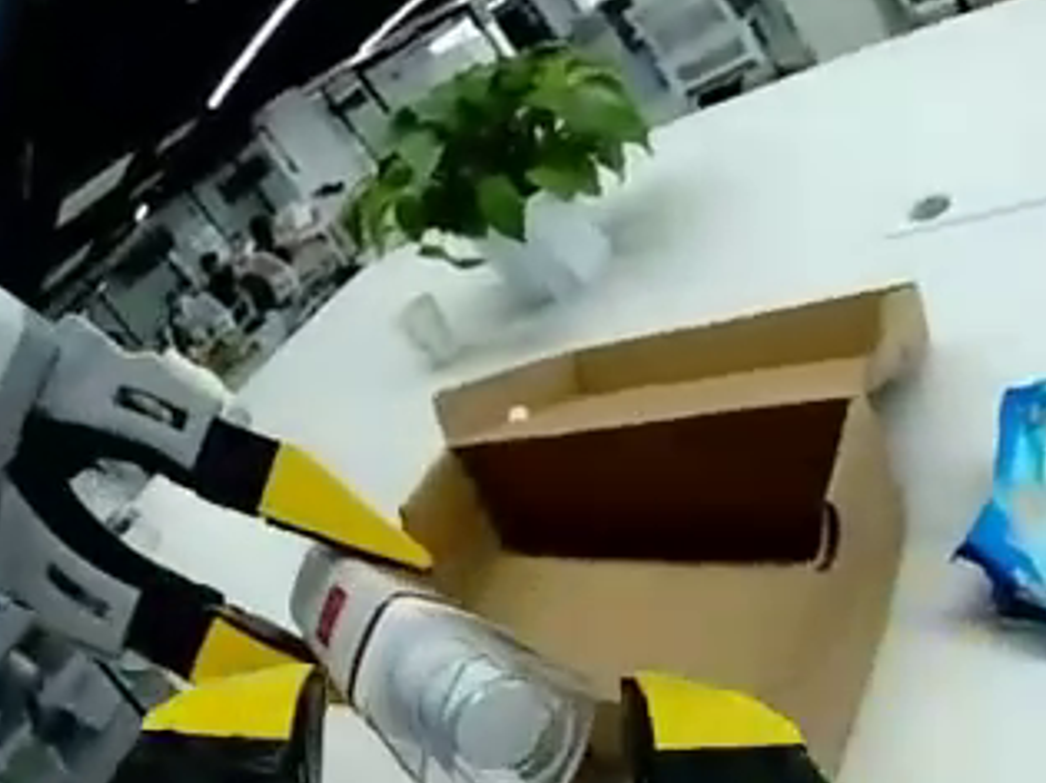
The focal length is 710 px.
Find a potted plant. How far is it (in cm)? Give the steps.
Pixel: (489, 160)
Edge pixels: (393, 122), (595, 195)
Size in the image = √((595 - 393)² + (195 - 122)²) = 215 px
Physical size ≈ 24.1 cm
Depth = focal length × physical size / size in the image = 710 × 24.1 / 215 = 79.6 cm
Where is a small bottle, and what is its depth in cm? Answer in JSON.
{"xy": [476, 714], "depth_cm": 9.7}
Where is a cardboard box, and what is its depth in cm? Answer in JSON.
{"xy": [675, 499], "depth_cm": 37.7}
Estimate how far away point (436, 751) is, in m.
0.099
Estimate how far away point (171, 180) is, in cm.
583.9
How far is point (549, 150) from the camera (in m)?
0.747
